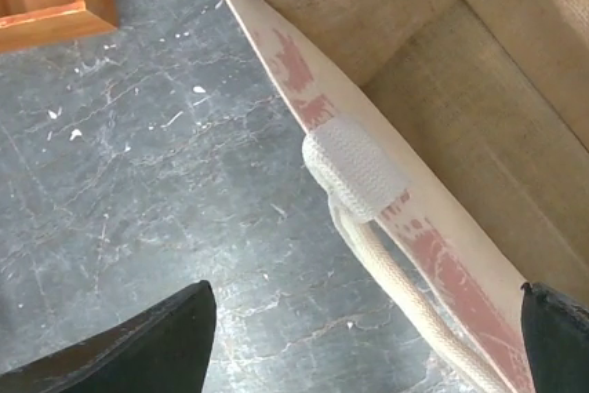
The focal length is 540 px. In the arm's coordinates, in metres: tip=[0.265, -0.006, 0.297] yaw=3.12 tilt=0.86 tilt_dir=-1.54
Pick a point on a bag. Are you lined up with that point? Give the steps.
Bag: pixel (560, 97)
Spot straight below the gripper: (392, 250)
Offset right in the image ~ 0.126 m
Offset up in the image ~ 0.115 m
Image right, in the arm's axes = (cos(yaw), sin(yaw)) = (cos(3.12), sin(3.12)) = (-1.000, 0.022)
Image up, in the arm's axes = (-sin(yaw), cos(yaw)) = (-0.022, -1.000)
Move = offset right * image right + offset up * image up = 0.126 * (-1.000, 0.022) + 0.115 * (-0.022, -1.000) = (-0.129, -0.112) m
Goal = tip + move = (0.265, -0.006) + (-0.129, -0.112) = (0.136, -0.118) m
Length of the move = sqrt((-0.129)**2 + (-0.112)**2) = 0.171 m
Lined up (within 0.02 m)? 0.171 >= 0.02, so no
